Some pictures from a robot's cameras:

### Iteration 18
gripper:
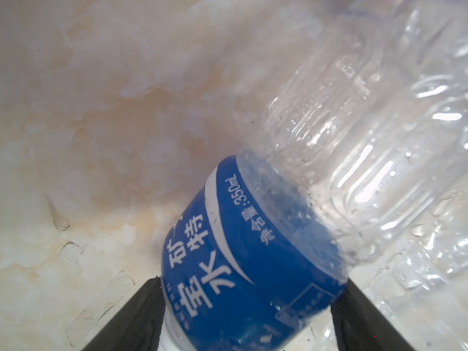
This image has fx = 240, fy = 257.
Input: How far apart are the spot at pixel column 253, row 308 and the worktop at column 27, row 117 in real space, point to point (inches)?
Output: 5.5
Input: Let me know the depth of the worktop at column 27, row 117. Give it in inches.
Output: 5.0
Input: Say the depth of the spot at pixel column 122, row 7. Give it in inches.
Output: 4.2

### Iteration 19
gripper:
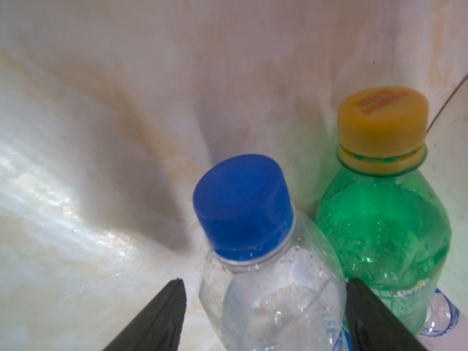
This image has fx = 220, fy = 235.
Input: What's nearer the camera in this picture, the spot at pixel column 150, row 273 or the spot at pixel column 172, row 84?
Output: spot at pixel column 172, row 84
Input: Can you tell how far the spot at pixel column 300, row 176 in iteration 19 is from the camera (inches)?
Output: 4.5
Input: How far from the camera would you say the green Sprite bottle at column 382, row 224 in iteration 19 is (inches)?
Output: 3.4

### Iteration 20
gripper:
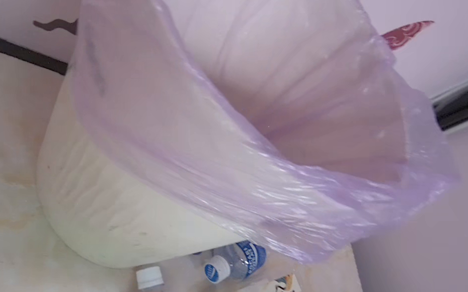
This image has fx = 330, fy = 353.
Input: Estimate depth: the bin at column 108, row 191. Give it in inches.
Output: 9.5
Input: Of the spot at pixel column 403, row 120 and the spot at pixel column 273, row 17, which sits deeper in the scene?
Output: spot at pixel column 273, row 17
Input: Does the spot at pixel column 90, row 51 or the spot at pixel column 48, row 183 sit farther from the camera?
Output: spot at pixel column 48, row 183
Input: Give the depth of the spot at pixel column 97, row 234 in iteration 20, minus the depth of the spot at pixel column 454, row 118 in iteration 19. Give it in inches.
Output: 6.7
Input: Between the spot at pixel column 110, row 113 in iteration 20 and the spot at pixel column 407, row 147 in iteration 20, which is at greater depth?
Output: spot at pixel column 407, row 147 in iteration 20

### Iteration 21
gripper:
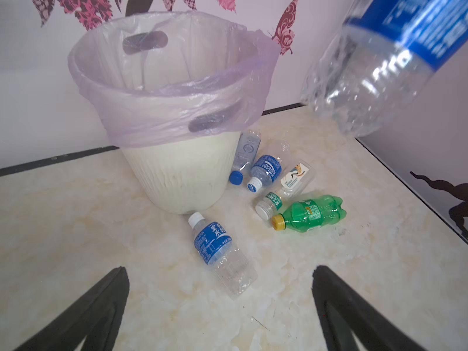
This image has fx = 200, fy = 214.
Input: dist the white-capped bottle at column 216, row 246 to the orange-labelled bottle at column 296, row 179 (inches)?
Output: 9.2
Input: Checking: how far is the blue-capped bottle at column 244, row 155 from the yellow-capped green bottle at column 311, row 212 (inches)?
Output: 7.6
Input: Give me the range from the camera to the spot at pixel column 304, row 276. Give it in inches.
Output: 16.2
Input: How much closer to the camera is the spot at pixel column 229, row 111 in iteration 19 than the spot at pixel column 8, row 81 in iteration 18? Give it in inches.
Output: 1.5

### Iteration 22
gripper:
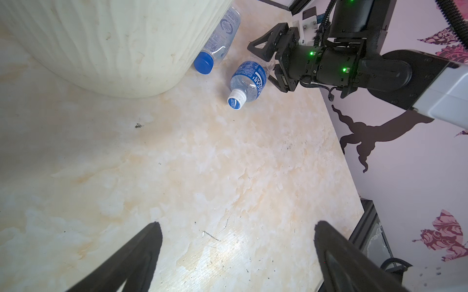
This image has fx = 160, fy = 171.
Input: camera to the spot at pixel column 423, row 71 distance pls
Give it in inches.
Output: 7.5

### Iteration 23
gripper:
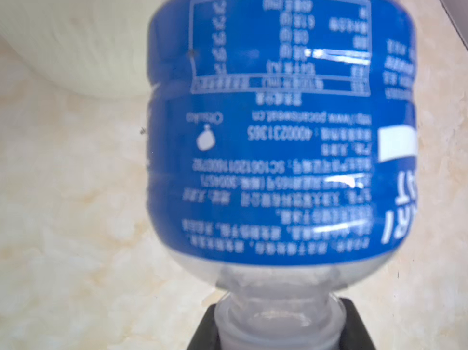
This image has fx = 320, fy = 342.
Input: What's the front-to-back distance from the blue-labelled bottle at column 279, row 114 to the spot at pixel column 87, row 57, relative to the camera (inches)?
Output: 8.9
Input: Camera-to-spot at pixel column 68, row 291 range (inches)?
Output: 13.5
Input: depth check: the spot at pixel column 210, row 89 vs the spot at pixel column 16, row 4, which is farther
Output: spot at pixel column 16, row 4
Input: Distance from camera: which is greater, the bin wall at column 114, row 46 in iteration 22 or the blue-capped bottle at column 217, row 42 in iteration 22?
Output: blue-capped bottle
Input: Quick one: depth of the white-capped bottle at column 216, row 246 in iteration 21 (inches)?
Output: 14.1
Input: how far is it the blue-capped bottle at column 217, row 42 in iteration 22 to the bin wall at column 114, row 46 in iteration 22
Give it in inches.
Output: 7.5
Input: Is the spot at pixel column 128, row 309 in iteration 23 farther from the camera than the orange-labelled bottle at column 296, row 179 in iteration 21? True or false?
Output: false
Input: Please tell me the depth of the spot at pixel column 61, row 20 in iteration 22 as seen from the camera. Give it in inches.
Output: 4.6
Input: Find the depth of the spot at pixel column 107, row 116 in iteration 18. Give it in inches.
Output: 4.9
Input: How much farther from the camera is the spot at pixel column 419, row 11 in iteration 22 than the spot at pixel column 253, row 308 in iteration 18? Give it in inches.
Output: 13.2
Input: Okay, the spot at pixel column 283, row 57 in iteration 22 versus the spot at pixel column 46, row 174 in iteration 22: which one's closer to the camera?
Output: spot at pixel column 46, row 174 in iteration 22
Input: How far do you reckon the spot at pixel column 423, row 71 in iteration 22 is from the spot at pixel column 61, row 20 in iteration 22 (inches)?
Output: 13.8
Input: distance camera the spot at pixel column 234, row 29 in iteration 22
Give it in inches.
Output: 12.3
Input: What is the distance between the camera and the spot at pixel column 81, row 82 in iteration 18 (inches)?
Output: 4.7
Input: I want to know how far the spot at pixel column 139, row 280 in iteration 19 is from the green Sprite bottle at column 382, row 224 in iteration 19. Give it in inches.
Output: 4.4
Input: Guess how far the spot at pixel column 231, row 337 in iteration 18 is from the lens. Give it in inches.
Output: 3.2
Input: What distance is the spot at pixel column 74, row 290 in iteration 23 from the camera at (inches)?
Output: 13.6
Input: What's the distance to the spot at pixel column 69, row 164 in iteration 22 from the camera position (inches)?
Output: 7.4
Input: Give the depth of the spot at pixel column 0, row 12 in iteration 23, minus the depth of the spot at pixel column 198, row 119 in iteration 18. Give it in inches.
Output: 4.8
